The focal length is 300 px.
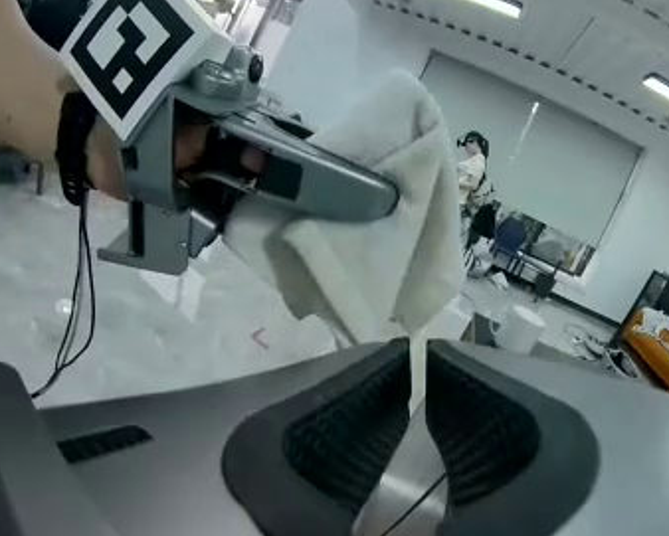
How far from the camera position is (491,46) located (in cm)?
322.3

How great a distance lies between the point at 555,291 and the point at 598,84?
3362mm

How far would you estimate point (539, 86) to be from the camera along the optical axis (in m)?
3.15

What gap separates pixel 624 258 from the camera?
133.68 inches

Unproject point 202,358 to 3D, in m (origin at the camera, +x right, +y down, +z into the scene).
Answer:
(-0.627, 0.440, 1.466)

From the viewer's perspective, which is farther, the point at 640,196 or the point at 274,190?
the point at 640,196

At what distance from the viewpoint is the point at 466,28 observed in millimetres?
3140

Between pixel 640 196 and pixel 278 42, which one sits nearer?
pixel 640 196

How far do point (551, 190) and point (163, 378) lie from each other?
16.371 feet

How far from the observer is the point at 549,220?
389.9 centimetres

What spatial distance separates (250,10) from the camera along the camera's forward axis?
5059mm

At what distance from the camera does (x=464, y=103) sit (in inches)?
151.51

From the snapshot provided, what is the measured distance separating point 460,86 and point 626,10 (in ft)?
9.28

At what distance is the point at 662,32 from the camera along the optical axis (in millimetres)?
996

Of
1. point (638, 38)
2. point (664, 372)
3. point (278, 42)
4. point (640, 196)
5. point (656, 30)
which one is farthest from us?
point (278, 42)

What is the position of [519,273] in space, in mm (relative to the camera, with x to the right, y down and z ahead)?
(2893, 210, 4229)

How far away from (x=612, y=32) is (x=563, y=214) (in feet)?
9.51

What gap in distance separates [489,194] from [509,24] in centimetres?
225.3

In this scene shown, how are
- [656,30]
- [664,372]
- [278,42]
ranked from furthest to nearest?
[278,42] → [664,372] → [656,30]

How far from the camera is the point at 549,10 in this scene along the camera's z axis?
1763mm

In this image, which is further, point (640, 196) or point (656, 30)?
point (640, 196)

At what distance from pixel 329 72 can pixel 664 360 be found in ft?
20.92

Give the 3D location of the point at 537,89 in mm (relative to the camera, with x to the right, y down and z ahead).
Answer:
(2908, -2554, 3181)
